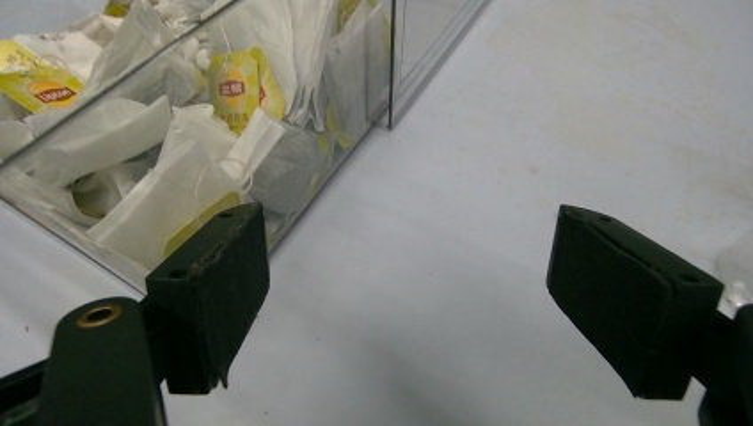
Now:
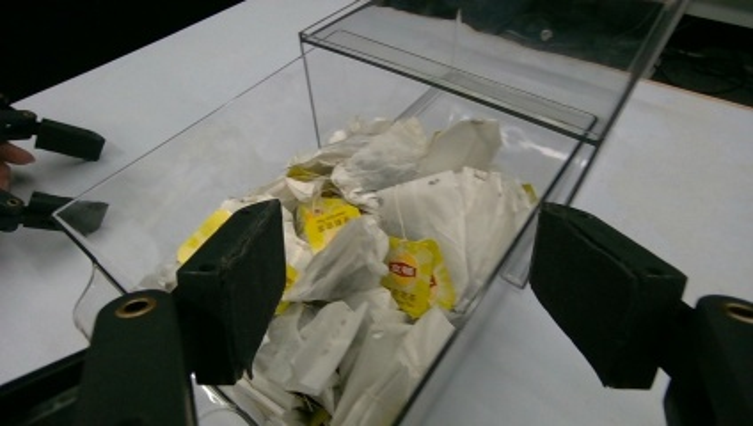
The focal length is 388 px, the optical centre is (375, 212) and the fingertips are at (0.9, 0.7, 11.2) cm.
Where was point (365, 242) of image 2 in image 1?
[173, 49]
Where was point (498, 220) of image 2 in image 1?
[323, 14]
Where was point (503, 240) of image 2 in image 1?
[331, 36]
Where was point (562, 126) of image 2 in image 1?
out of view
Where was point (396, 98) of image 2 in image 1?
out of view
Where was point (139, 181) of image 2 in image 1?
out of view
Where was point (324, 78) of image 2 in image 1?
out of view
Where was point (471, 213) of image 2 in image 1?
[300, 20]
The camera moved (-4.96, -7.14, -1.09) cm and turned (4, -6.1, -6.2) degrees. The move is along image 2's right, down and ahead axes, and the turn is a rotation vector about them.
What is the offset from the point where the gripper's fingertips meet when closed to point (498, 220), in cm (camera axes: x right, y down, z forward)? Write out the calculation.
In image 1: (323, 14)
Lens distortion: small
With the camera's turn undone = (323, 14) rotated by (-4, 6.1, 6.2) degrees = (385, 46)
Disparity in y = 46 - 220 = -174 px
Pixels from centre = 46 - 212 = -166 px
Depth = (focal length * move down - pixels from centre * move ahead) / disparity = (388 * (-7.14) - (-166) * (-1.09)) / (-174) = (-2770.32 - 180.94) / (-174) = -2951.26 / (-174) = 17.0 cm
Right of the camera = (x - centre x) * depth / focal length = (498 - 375) * 17.0 / 388 = 5.4 cm
Down from the camera = (y - centre y) * depth / focal length = (220 - 212) * 17.0 / 388 = 0.4 cm
Offset = (right, down, depth) - fingertips = (5.4, 0.4, 17.0) - (0.9, 0.7, 11.2) = (4.5, -0.3, 5.8) cm
Would closing now pinch that exact spot? no
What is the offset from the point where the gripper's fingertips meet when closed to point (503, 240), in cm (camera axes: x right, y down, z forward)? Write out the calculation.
In image 1: (331, 36)
Lens distortion: small
With the camera's turn undone = (331, 36) rotated by (-4, 6.1, 6.2) degrees = (390, 67)
Disparity in y = 67 - 240 = -173 px
Pixels from centre = 67 - 212 = -145 px
Depth = (focal length * move down - pixels from centre * move ahead) / disparity = (388 * (-7.14) - (-145) * (-1.09)) / (-173) = (-2770.32 - 158.05) / (-173) = -2928.37 / (-173) = 16.9 cm
Right of the camera = (x - centre x) * depth / focal length = (503 - 375) * 16.9 / 388 = 5.6 cm
Down from the camera = (y - centre y) * depth / focal length = (240 - 212) * 16.9 / 388 = 1.2 cm
Offset = (right, down, depth) - fingertips = (5.6, 1.2, 16.9) - (0.9, 0.7, 11.2) = (4.7, 0.5, 5.7) cm
Would closing now pinch that exact spot? no
